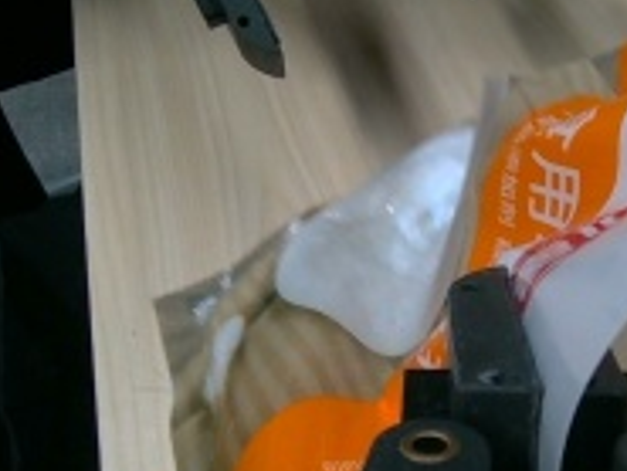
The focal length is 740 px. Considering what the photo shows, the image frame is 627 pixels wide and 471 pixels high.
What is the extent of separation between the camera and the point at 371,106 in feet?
0.92

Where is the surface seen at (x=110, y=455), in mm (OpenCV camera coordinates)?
(-58, 64, 224)

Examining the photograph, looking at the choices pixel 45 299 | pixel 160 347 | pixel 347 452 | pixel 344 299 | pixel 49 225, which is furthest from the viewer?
pixel 49 225

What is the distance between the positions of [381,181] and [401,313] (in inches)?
1.66

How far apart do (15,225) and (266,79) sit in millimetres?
181

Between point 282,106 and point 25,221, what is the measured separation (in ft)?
0.62

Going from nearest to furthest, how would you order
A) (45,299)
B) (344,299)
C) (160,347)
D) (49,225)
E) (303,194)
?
(344,299) < (160,347) < (303,194) < (45,299) < (49,225)

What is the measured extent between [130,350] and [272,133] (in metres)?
0.10

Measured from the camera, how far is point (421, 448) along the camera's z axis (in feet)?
0.23

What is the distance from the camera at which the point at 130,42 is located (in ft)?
1.21

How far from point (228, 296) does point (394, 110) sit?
0.09 meters

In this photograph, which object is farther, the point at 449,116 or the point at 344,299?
the point at 449,116

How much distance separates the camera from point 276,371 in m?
0.21

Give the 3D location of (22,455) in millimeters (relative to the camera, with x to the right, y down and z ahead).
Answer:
(-108, 83, 294)

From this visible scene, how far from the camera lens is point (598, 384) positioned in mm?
75

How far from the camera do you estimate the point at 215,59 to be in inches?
13.19

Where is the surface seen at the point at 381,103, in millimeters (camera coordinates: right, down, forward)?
(26, -50, 279)

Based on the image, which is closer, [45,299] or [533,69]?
[533,69]

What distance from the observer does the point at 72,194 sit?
42.5 centimetres

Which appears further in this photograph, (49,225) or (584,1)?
(49,225)

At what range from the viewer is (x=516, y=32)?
10.94 inches

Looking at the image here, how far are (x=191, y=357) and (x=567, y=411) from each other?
177 mm

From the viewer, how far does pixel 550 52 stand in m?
0.26
